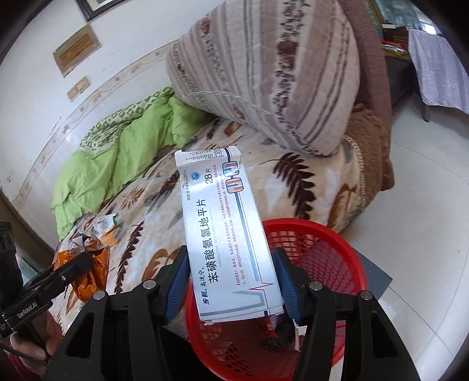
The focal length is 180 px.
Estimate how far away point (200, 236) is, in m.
0.112
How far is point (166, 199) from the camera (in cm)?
44.7
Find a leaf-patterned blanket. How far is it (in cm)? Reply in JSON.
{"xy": [324, 191], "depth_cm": 27.8}
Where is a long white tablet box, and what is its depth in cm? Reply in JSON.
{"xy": [235, 283], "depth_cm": 9.7}
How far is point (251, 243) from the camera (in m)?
0.108
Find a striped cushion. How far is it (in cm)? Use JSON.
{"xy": [274, 66], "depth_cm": 19.3}
